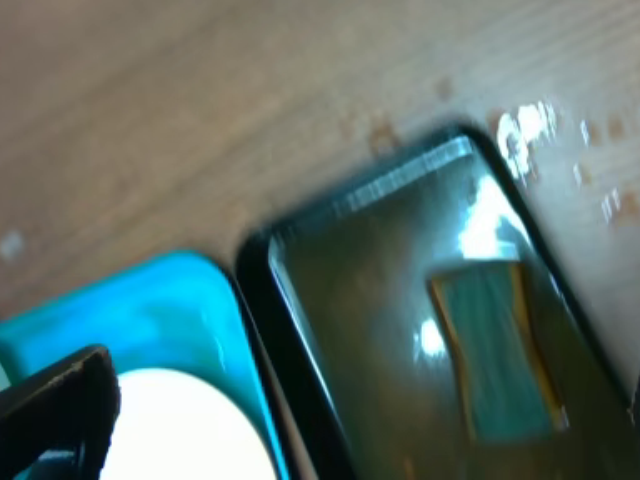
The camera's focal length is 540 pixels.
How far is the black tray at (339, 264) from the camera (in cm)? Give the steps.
Physical size ≈ 19.9 cm
Opposite edges: (300, 427), (566, 289)
Apparent size = √((566 − 300)² + (427 − 289)²) = 300 px
Depth = focal length × physical size / apparent size = 540 × 19.9 / 300 = 35.8 cm
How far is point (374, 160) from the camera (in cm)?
37.4
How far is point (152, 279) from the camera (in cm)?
41.3
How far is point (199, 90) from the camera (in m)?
0.426
